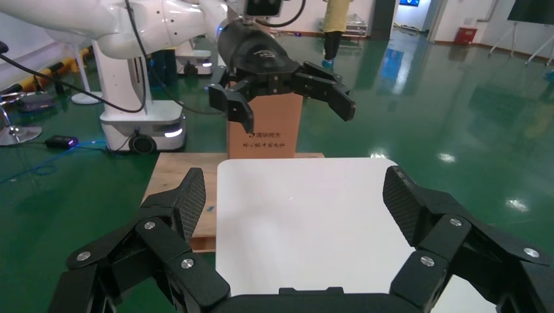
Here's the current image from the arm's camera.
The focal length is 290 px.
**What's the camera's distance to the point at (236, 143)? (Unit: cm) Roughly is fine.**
The distance from the camera to the point at (236, 143) is 176 centimeters.

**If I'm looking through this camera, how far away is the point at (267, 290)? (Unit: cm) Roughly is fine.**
In this image, the depth of the point at (267, 290) is roughly 53 centimeters.

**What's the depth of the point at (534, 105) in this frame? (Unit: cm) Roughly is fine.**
Looking through the camera, the point at (534, 105) is about 334 centimeters away.

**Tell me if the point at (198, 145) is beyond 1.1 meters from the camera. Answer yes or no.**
yes

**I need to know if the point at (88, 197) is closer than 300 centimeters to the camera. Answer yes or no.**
yes

